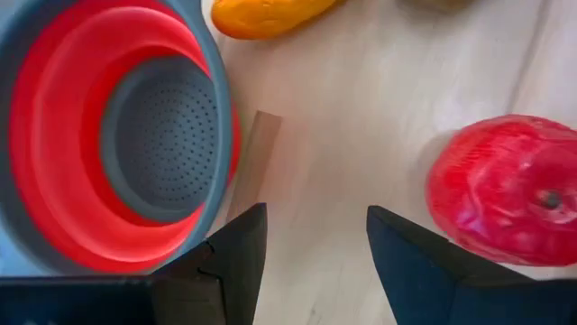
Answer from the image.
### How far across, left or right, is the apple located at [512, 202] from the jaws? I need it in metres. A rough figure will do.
right 0.09 m

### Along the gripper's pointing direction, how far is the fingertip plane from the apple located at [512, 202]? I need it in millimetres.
approx. 16 mm

